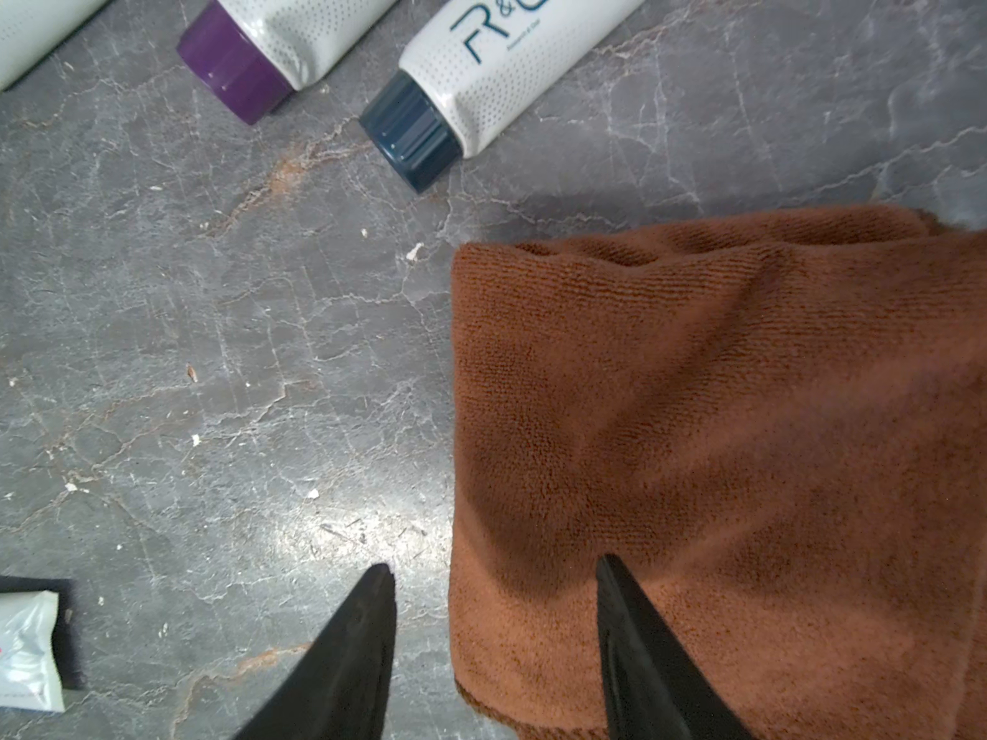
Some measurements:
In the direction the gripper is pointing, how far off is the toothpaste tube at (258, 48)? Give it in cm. 8.6
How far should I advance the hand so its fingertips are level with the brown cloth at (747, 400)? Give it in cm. 3.7
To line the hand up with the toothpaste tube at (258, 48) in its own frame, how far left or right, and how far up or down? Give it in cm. left: 7.0; up: 11.1
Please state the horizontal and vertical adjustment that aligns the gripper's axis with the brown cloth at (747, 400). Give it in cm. right: 6.9; up: 2.8
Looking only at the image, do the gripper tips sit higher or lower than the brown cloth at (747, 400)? lower
